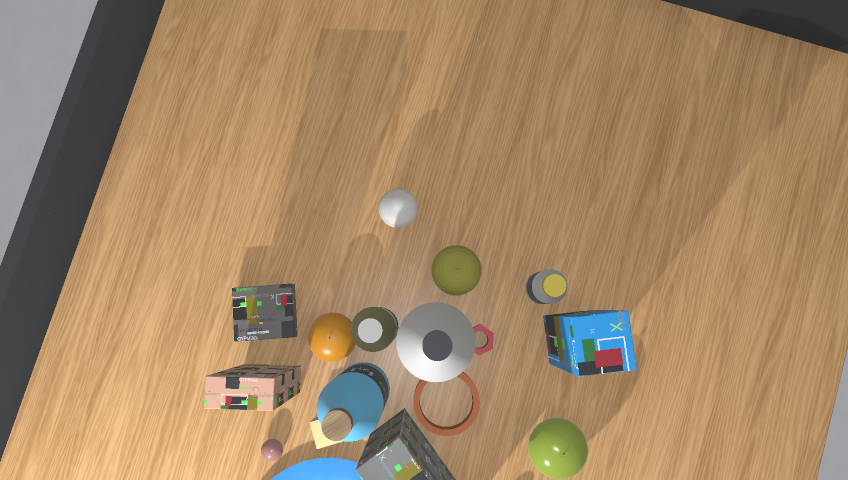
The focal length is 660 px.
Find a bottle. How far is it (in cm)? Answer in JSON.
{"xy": [435, 342], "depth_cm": 65.8}
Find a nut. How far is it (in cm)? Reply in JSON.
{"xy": [489, 339], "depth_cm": 94.6}
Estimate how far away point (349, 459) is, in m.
0.948
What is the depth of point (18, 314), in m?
0.886
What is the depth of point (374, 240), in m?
0.981
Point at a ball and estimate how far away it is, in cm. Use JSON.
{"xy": [398, 208], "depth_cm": 92.8}
